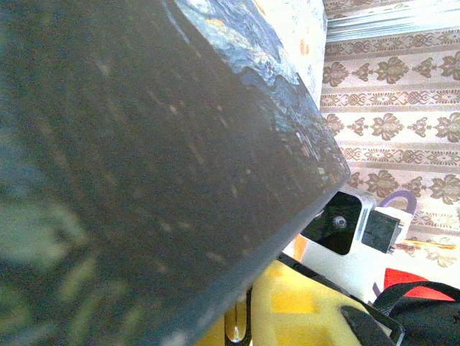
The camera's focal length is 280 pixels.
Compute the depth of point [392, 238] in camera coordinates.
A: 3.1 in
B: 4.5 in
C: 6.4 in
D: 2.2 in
C
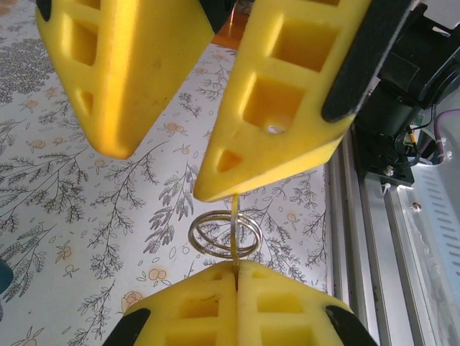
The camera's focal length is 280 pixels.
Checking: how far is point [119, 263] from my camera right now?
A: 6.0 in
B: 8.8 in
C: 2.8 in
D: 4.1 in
B
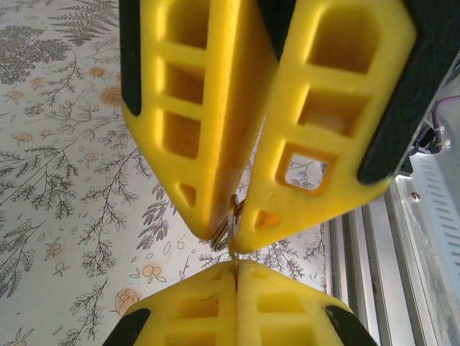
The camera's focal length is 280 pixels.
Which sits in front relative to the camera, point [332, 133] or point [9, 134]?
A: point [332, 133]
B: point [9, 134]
A
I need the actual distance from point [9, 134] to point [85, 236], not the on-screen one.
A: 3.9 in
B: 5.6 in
B
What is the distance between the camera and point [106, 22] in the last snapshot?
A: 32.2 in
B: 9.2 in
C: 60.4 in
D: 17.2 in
D
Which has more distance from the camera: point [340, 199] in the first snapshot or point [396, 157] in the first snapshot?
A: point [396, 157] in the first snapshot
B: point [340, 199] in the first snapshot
A
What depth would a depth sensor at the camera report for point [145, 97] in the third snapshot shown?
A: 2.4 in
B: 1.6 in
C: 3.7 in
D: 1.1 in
A
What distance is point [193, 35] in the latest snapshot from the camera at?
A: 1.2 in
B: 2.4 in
B
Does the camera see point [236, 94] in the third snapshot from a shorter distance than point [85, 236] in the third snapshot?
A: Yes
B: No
A
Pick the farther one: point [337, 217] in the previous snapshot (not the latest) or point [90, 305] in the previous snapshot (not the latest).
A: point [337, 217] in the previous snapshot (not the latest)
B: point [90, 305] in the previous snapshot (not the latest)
A
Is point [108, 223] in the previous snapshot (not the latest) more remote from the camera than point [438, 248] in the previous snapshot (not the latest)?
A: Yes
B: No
B
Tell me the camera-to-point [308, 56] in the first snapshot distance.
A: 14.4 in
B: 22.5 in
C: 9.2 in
B
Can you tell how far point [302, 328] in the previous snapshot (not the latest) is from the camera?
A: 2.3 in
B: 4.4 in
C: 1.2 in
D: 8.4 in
A
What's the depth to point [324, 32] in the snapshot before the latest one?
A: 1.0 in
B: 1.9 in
B
